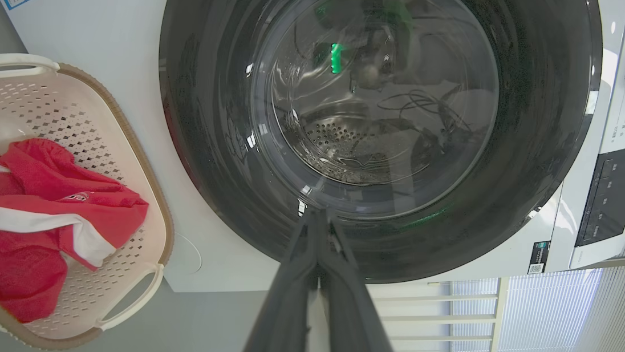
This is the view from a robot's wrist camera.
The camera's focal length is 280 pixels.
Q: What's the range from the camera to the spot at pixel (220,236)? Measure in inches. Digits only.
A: 17.8
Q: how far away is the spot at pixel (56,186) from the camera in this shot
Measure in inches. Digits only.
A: 12.4
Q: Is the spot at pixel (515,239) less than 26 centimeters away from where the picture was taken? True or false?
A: false
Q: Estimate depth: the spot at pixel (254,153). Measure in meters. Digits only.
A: 0.347
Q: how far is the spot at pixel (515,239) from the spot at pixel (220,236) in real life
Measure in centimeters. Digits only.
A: 42.7
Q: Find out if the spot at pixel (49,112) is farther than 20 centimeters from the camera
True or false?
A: true
